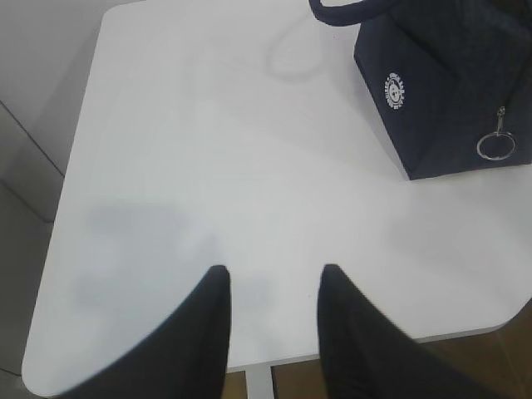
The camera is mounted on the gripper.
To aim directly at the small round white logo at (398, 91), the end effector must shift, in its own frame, up.
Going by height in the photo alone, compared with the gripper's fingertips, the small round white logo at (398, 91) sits higher.
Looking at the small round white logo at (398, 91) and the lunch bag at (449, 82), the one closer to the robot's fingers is the lunch bag.
